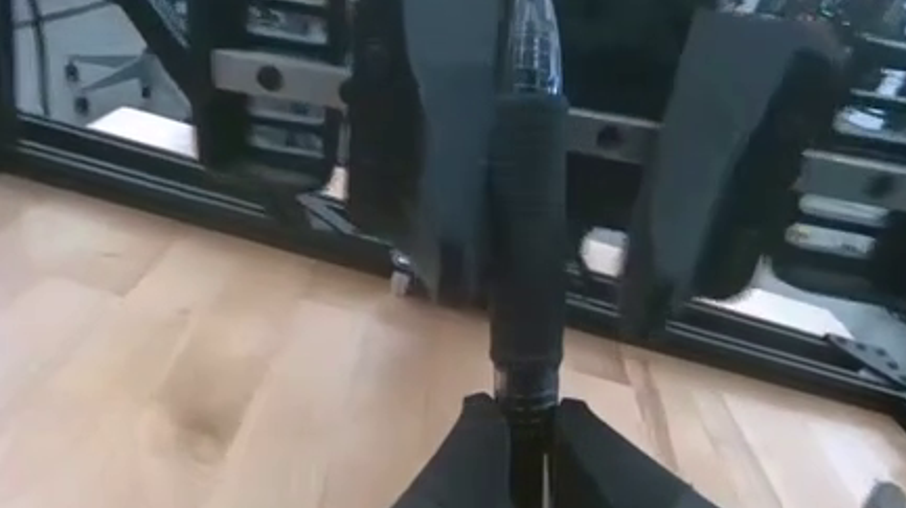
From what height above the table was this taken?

24.4 cm

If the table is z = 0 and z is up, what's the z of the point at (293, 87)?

19.6 cm

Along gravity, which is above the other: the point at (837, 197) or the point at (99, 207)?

The point at (837, 197)

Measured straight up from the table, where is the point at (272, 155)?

17.6 cm

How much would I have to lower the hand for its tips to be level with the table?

17.6 cm

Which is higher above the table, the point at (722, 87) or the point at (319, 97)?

The point at (722, 87)

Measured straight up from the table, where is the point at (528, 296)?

20.1 cm

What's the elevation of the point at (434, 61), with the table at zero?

21.7 cm

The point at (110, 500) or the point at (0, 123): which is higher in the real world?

The point at (0, 123)

